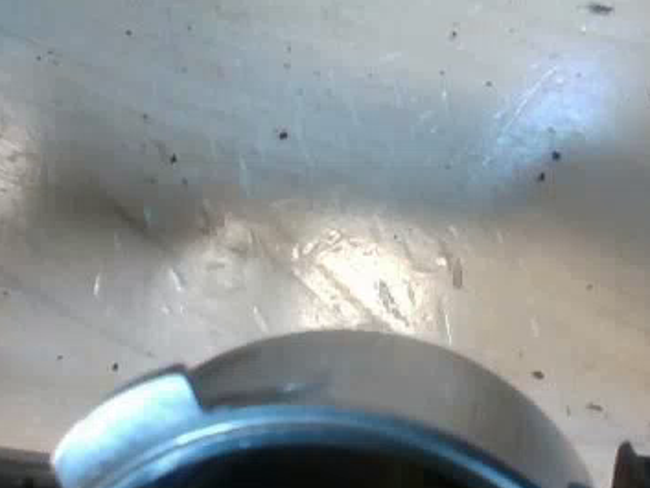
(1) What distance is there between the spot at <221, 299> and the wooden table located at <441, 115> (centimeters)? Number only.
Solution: 6.5
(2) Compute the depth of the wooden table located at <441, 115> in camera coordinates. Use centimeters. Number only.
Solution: 23.1
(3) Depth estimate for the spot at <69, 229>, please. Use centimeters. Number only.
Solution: 26.3
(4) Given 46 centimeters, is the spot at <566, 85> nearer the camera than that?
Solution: Yes
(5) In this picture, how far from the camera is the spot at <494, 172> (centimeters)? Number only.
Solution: 23.0
